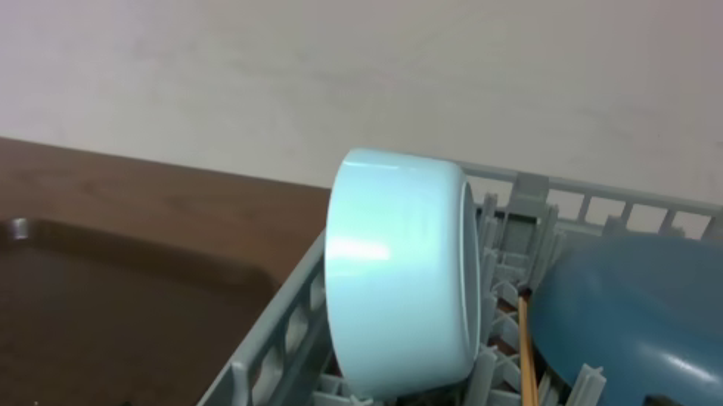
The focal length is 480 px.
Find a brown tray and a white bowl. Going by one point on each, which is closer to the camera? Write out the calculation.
Brown tray: at (87, 319), depth ~ 35.7 cm
White bowl: at (402, 241), depth ~ 17.8 cm
Compare the depths: 17.8 < 35.7
Closer: white bowl
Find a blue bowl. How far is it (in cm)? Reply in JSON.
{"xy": [707, 331], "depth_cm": 24.2}
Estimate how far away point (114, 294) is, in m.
0.387
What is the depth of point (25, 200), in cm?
51.8
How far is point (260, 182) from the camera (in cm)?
62.8
